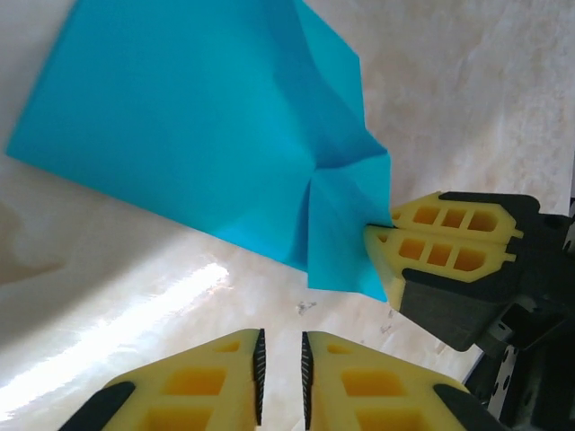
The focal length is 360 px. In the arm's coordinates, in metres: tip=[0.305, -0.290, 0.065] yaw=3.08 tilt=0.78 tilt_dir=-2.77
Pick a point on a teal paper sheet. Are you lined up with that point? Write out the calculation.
Teal paper sheet: pixel (212, 114)
Where the gripper would land if lowered straight down: (195, 295)
Gap right in the picture: about 0.008 m
Gap up in the picture: about 0.065 m
Picture right, in the arm's axes = (cos(yaw), sin(yaw)) = (cos(3.08), sin(3.08)) = (-0.998, 0.062)
Picture up, in the arm's axes = (-sin(yaw), cos(yaw)) = (-0.062, -0.998)
Move = gap right * picture right + gap up * picture up = 0.008 * (-0.998, 0.062) + 0.065 * (-0.062, -0.998) = (-0.012, -0.064) m
New position = tip + move = (0.305, -0.290) + (-0.012, -0.064) = (0.293, -0.354) m
Length of the move = sqrt((-0.012)^2 + (-0.064)^2) = 0.065 m
Lined up (within 0.02 m)? 0.065 >= 0.02, so no
